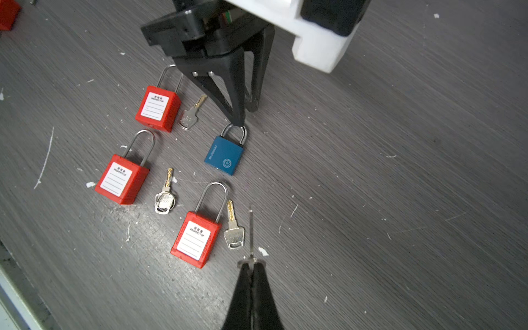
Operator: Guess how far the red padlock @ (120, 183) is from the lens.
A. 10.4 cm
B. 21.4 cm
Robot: B. 21.4 cm
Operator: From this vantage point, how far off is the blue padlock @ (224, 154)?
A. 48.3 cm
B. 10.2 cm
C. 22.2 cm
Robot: C. 22.2 cm
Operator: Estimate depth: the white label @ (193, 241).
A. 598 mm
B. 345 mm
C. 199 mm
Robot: C. 199 mm
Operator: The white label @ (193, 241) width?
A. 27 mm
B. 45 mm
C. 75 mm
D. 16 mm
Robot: A. 27 mm
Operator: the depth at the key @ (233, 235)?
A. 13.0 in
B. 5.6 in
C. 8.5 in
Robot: C. 8.5 in
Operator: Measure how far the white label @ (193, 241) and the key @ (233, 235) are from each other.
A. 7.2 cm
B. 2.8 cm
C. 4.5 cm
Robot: C. 4.5 cm
